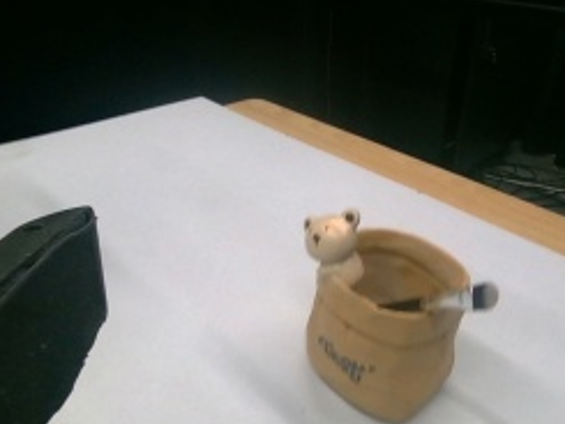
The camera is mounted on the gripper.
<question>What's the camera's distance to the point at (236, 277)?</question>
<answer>0.385 m.</answer>
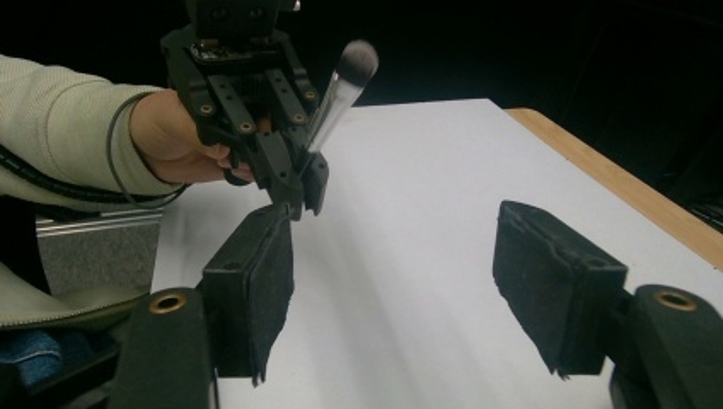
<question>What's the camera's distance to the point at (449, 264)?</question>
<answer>0.336 m.</answer>
